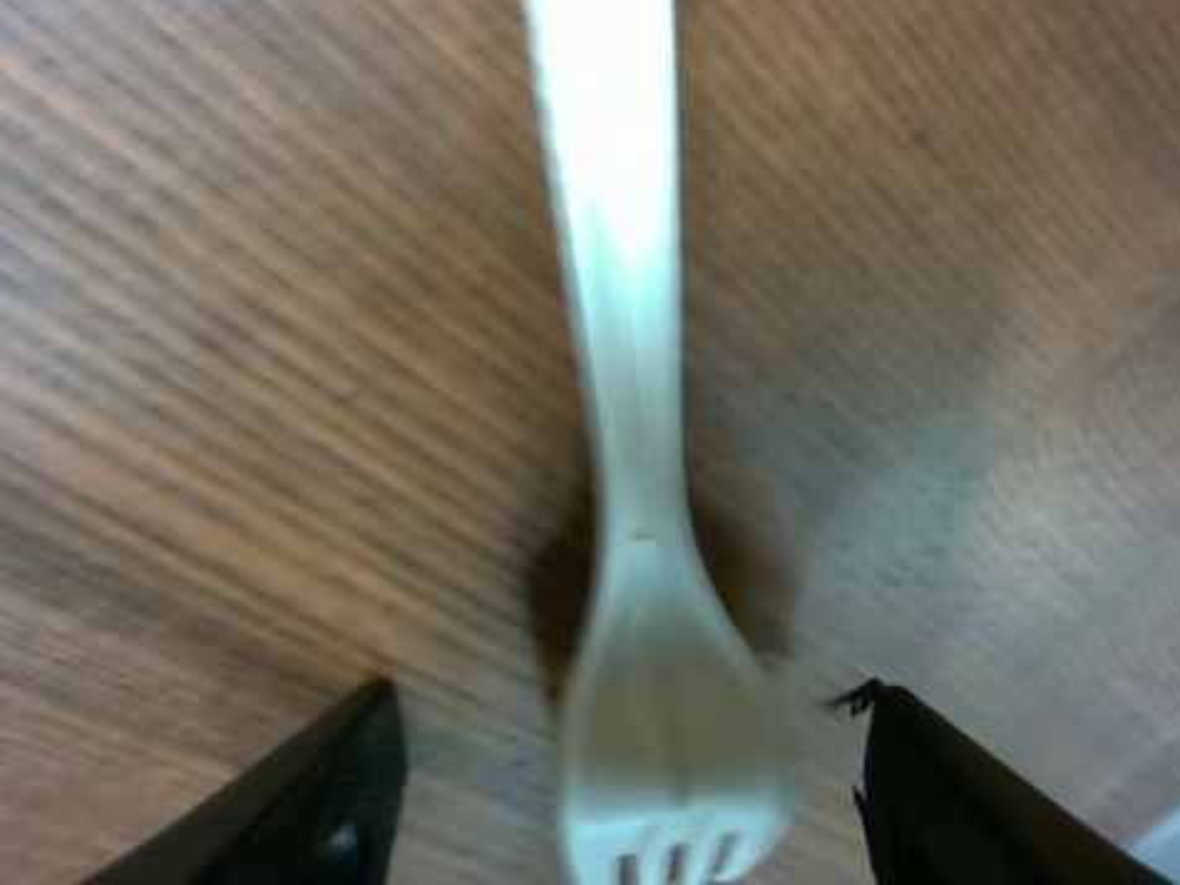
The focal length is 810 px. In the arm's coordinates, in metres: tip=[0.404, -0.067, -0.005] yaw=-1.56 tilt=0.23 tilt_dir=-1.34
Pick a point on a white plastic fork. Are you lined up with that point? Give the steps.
White plastic fork: at (676, 801)
Where the gripper would land: (627, 716)
Offset right in the picture ~ 0.006 m
Offset up in the picture ~ -0.013 m
Picture right, in the arm's axes = (cos(yaw), sin(yaw)) = (cos(-1.56), sin(-1.56)) = (0.011, -1.000)
Picture up, in the arm's axes = (-sin(yaw), cos(yaw)) = (1.000, 0.011)
Move = offset right * picture right + offset up * picture up = 0.006 * (0.011, -1.000) + (-0.013) * (1.000, 0.011) = (-0.013, -0.006) m
New position = tip + move = (0.404, -0.067) + (-0.013, -0.006) = (0.391, -0.073) m
Length of the move = sqrt((-0.013)**2 + (-0.006)**2) = 0.014 m
Lined up (within 0.02 m)? 0.014 < 0.02, so yes
